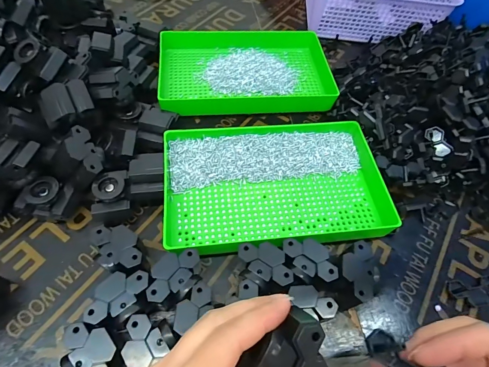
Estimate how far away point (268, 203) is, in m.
0.337
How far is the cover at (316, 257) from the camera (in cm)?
29.2
